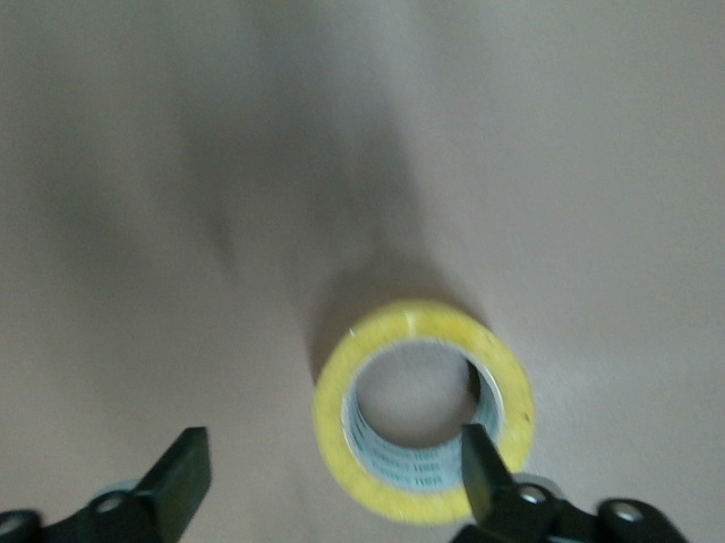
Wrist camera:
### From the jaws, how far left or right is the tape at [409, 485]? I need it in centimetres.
Right: 3.5cm.

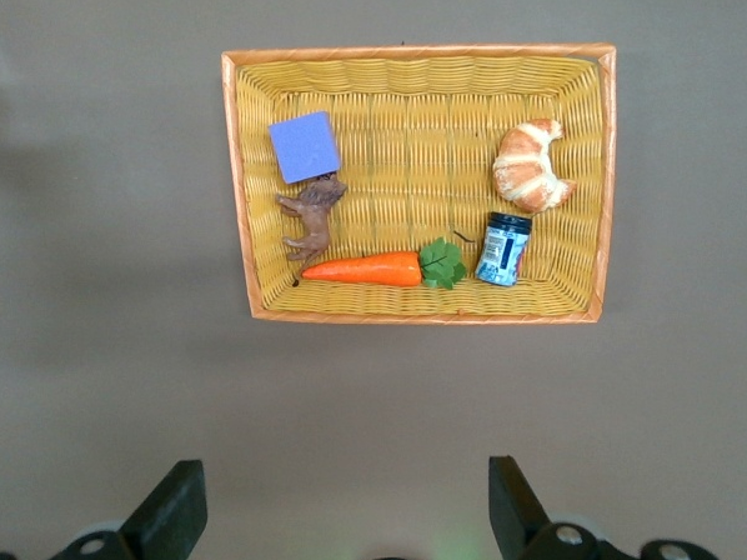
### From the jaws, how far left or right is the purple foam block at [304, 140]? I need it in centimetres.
Left: 6.3cm.

